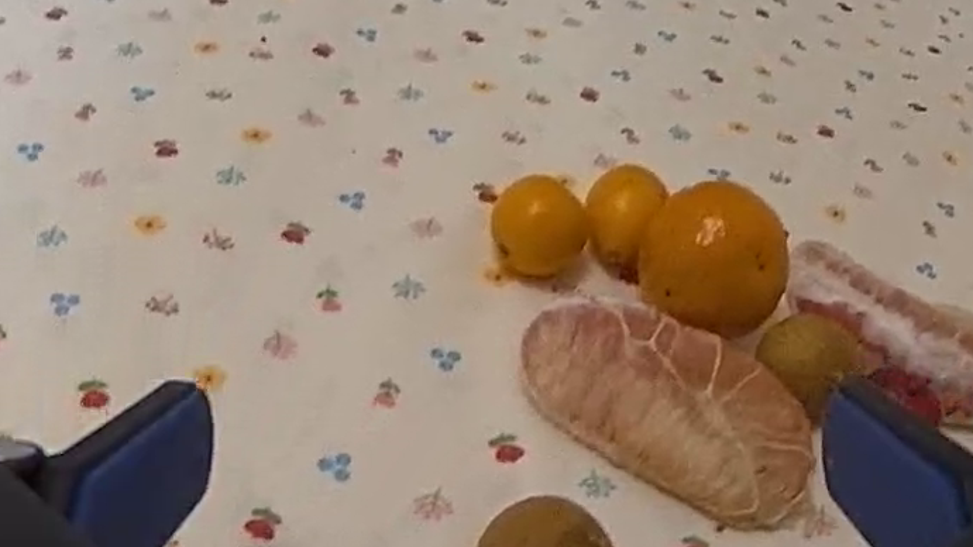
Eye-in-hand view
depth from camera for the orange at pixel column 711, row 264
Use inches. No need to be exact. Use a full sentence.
The orange at pixel column 711, row 264 is at a depth of 10 in.
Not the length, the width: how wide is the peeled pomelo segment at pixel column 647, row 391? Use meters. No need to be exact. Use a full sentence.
Side to side, the width of the peeled pomelo segment at pixel column 647, row 391 is about 0.04 m.
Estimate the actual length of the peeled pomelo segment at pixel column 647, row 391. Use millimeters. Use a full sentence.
The length of the peeled pomelo segment at pixel column 647, row 391 is about 73 mm.
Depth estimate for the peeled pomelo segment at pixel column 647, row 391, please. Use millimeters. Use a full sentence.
The distance between the lens and the peeled pomelo segment at pixel column 647, row 391 is 229 mm.
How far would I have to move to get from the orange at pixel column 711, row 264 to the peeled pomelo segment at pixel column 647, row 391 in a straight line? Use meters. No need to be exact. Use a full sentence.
The orange at pixel column 711, row 264 and the peeled pomelo segment at pixel column 647, row 391 sit about 0.04 m from each other.
